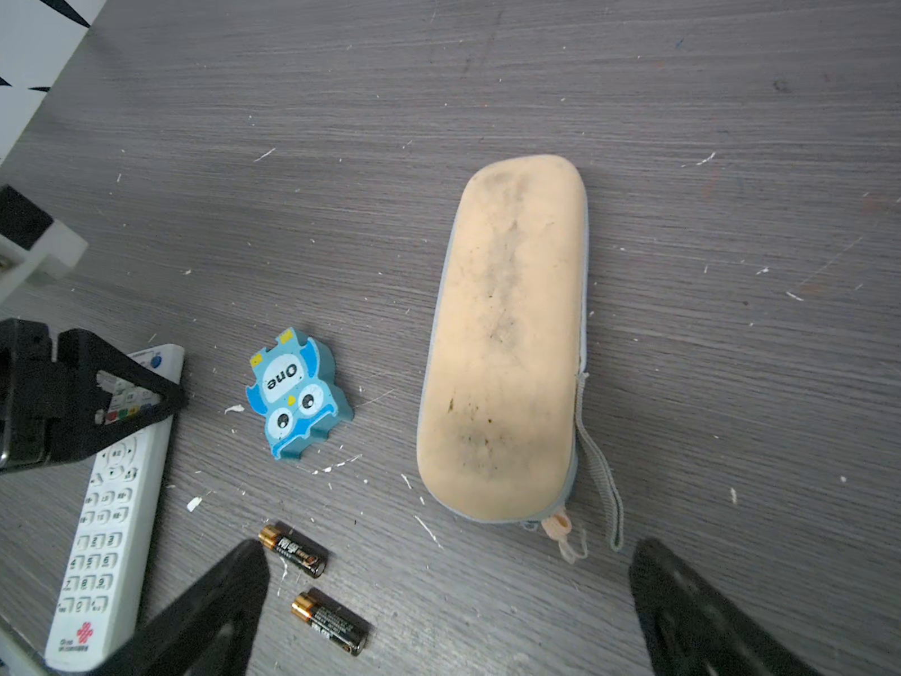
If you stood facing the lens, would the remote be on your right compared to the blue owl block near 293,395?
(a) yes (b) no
a
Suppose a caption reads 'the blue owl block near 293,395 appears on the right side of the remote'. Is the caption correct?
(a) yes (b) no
a
